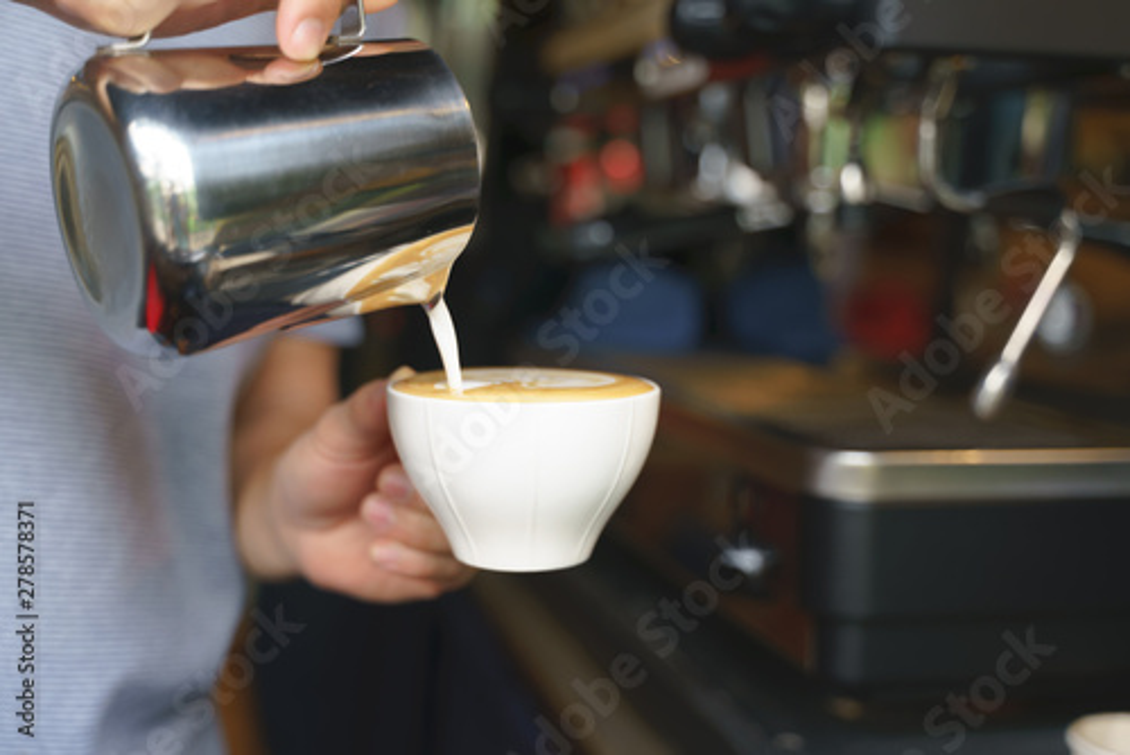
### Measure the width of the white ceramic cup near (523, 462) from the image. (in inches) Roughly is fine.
3 in, roughly.

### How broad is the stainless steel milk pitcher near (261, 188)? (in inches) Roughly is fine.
I'd say 3 in.

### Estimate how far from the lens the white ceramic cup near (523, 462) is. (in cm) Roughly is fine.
It's about 58 cm away.

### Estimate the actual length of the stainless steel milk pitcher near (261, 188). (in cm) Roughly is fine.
It's about 13 cm long.

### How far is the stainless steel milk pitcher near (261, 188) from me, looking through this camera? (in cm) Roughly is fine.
Roughly 54 cm.

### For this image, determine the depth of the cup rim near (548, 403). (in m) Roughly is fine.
Depth: 0.58 m.

